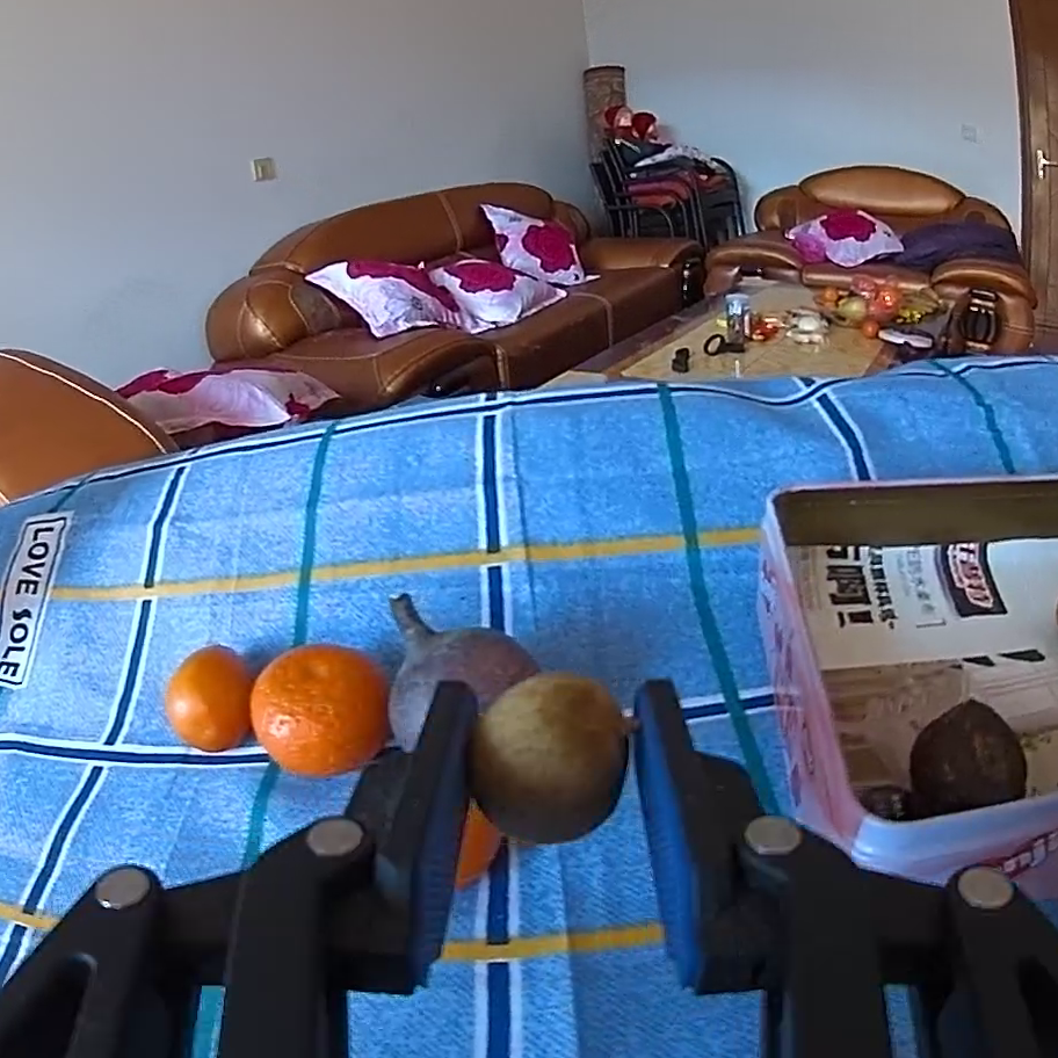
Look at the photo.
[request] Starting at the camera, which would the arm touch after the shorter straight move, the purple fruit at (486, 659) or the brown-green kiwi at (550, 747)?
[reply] the brown-green kiwi
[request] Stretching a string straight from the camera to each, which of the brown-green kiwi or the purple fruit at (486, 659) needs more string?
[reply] the purple fruit
